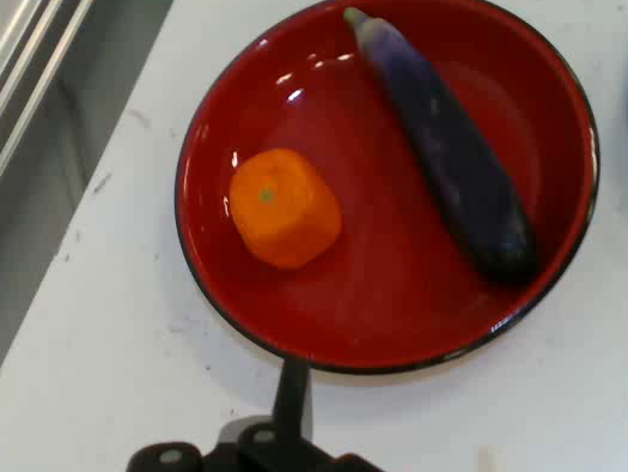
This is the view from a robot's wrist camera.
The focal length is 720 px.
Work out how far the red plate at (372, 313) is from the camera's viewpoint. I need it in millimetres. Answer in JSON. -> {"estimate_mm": 418}
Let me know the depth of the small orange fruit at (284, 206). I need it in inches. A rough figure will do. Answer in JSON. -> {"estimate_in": 16}
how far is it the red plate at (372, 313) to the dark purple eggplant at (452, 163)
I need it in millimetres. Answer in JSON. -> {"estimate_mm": 97}
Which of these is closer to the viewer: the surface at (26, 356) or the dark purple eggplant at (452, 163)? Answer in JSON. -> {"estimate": "dark purple eggplant at (452, 163)"}
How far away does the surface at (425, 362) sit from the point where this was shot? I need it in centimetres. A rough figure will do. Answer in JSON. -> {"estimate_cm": 37}
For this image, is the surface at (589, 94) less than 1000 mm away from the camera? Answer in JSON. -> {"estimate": true}
